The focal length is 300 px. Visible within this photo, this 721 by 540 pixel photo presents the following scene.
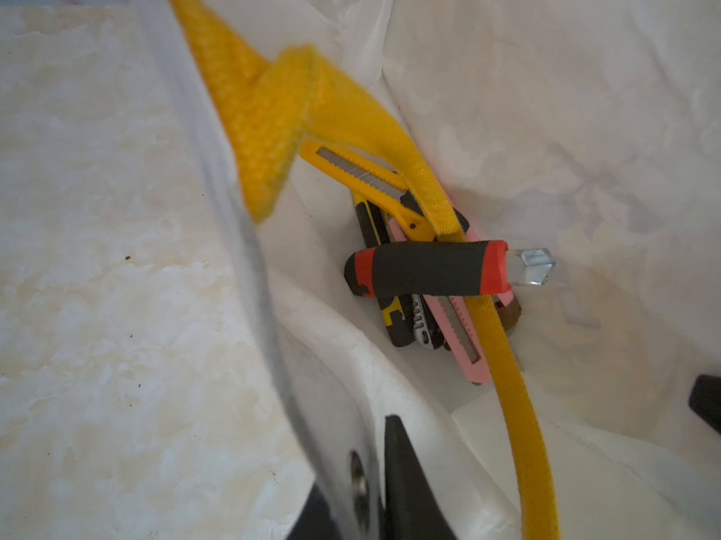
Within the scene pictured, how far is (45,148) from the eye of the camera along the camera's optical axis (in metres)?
0.276

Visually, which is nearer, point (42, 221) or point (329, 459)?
point (329, 459)

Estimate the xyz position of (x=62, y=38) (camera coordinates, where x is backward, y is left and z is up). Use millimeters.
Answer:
(-289, 278, 203)

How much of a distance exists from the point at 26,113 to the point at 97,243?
131mm

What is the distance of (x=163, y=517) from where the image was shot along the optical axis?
246mm

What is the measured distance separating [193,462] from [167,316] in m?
0.113

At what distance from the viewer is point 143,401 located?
25.5 cm

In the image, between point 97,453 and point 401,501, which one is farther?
point 97,453

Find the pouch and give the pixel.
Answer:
[326, 383]

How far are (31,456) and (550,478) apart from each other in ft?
1.163

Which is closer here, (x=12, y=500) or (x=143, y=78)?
(x=12, y=500)

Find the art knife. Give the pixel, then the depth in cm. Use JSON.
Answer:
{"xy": [430, 268], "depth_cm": 15.4}

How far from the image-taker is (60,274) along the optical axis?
10.36 inches

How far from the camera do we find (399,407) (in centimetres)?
17.0

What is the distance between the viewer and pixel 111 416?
0.828 ft

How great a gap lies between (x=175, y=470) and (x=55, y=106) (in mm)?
317

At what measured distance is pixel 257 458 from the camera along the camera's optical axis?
0.838ft

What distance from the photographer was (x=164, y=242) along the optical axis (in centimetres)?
27.2

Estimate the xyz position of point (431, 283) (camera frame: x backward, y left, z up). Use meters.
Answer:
(-0.154, -0.037, -0.006)
